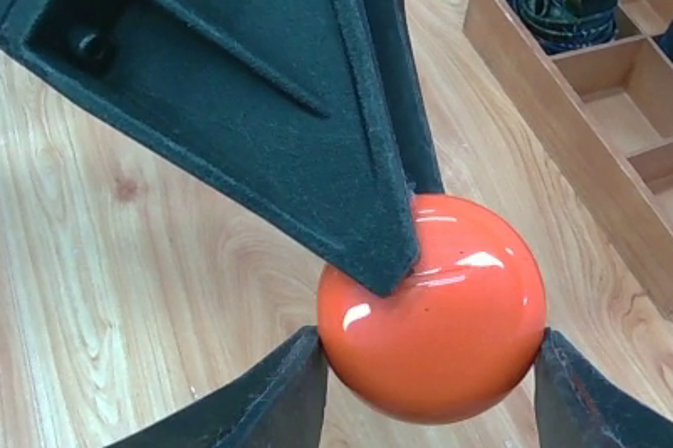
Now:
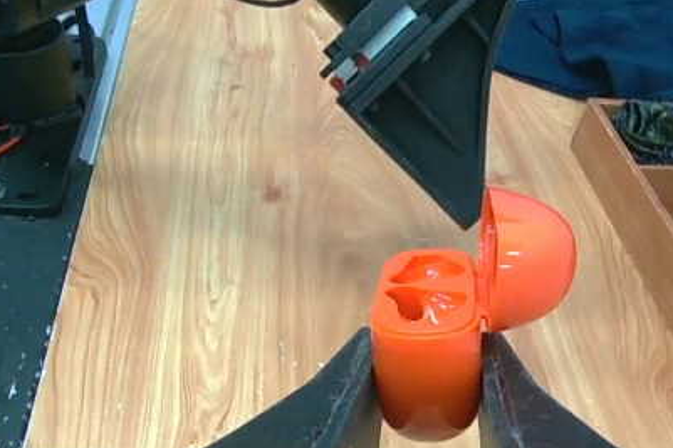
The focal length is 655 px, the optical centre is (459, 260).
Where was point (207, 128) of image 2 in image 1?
[11, 113]
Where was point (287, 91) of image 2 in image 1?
hidden
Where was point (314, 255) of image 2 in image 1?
[200, 260]
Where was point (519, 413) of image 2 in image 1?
on the gripper
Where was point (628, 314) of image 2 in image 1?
[566, 236]
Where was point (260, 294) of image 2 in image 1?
[149, 331]
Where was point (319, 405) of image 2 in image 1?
on the gripper
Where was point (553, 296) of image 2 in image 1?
moved
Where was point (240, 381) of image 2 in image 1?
out of view
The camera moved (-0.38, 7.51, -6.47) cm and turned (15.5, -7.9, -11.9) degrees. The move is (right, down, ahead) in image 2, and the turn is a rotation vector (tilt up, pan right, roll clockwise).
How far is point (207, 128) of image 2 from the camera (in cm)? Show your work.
Match in image 1: (11, 113)
Lens distortion: too large to triangulate
Depth by eye ≈ 48.4 cm
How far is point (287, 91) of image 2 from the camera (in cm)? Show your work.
Match in image 1: hidden, so can't triangulate
Depth by eye ≈ 53.7 cm
